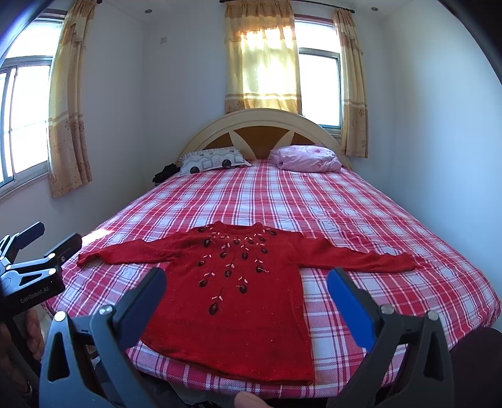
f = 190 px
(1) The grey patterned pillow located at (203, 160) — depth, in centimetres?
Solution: 156.4 centimetres
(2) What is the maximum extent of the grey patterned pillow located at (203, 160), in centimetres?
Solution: 52.5 centimetres
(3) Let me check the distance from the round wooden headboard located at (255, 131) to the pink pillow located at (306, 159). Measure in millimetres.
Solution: 680 millimetres
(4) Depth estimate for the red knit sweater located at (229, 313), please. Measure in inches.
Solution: 14.5 inches
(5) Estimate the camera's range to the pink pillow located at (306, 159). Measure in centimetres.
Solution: 148.8 centimetres
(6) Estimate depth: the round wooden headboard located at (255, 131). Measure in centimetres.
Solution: 185.9 centimetres
